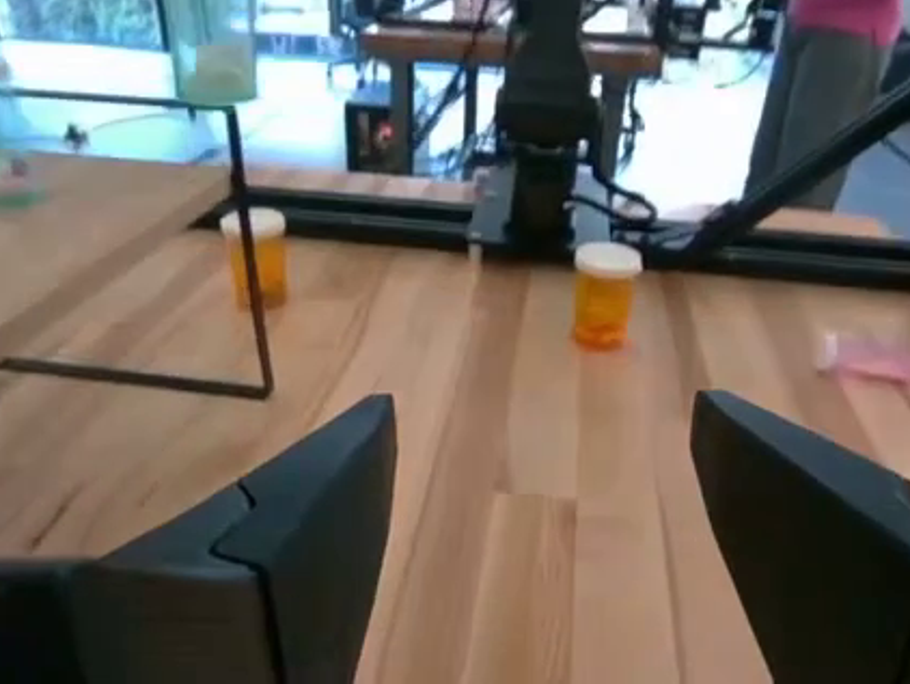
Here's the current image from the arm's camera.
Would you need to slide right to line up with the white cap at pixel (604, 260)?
yes
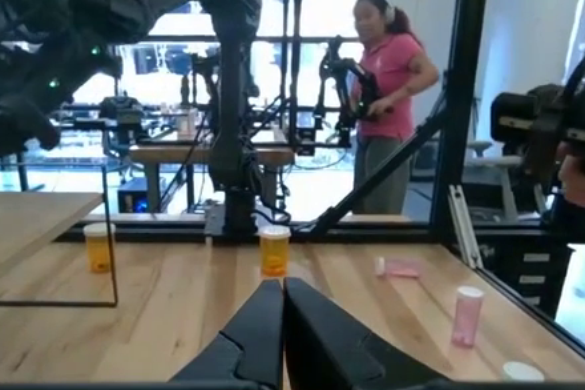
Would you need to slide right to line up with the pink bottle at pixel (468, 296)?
yes
